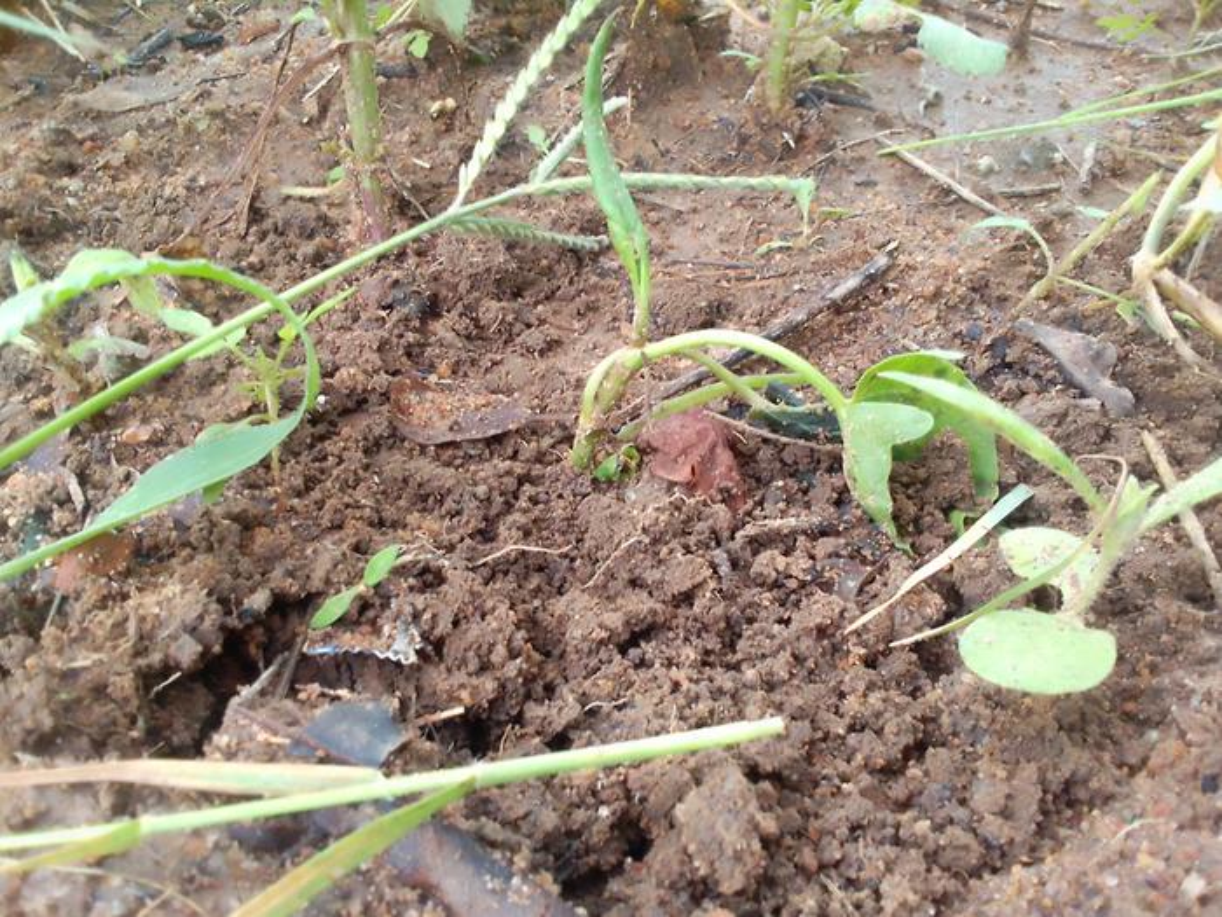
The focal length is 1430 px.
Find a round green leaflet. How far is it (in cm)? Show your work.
Pixel: (1037, 652)
Edges: (959, 643), (1114, 661)
Apparent size = sqrt((1114 - 959)**2 + (661 - 643)**2) = 156 px
Physical size ~ 2.1 cm
Depth = focal length * physical size / apparent size = 1430 * 2.1 / 156 = 19.2 cm
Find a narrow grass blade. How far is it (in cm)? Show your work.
Pixel: (613, 187)
Edges: (603, 23), (645, 337)
Apparent size = sqrt((645 - 603)**2 + (337 - 23)**2) = 317 px
Physical size ~ 4.9 cm
Depth = focal length * physical size / apparent size = 1430 * 4.9 / 317 = 22.1 cm
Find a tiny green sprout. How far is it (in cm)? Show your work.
Pixel: (358, 589)
Edges: (311, 629), (402, 545)
Apparent size = sqrt((402 - 311)**2 + (629 - 545)**2) = 124 px
Physical size ~ 1.9 cm
Depth = focal length * physical size / apparent size = 1430 * 1.9 / 124 = 21.9 cm
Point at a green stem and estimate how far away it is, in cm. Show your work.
Pixel: (679, 346)
Edges: (582, 395), (805, 360)
Apparent size = sqrt((805 - 582)**2 + (395 - 360)**2) = 226 px
Physical size ~ 3.6 cm
Depth = focal length * physical size / apparent size = 1430 * 3.6 / 226 = 22.8 cm
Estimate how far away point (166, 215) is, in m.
0.30
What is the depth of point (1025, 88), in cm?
34.9
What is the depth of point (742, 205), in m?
0.31
